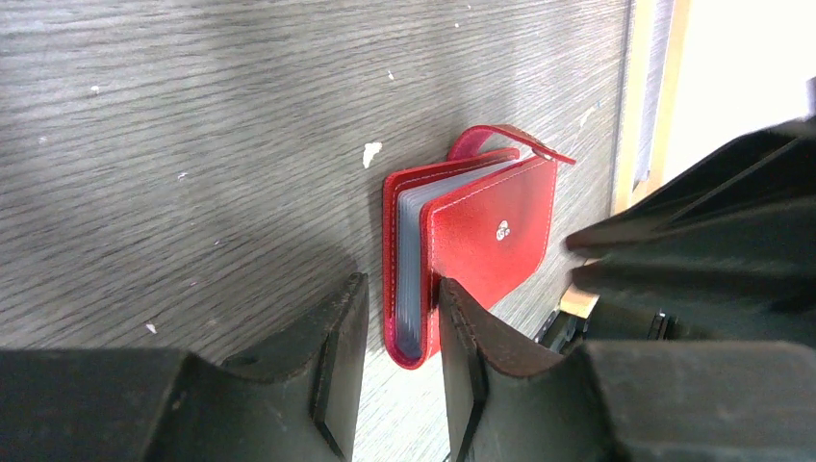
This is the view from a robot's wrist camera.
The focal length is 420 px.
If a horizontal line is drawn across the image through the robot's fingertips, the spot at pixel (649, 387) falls below it.
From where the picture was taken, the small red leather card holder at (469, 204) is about 15 cm away.
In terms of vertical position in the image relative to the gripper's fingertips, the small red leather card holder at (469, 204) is further up.
